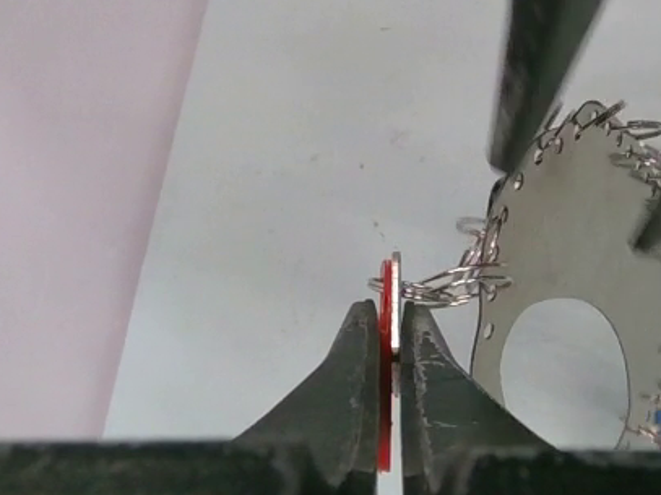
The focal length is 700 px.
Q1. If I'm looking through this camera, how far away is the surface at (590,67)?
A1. It's roughly 15.9 in from the lens.

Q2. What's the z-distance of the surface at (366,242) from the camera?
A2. Its depth is about 20.1 in.

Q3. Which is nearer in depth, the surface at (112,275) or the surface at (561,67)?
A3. The surface at (561,67) is in front.

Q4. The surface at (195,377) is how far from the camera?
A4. 24.8 in from the camera.

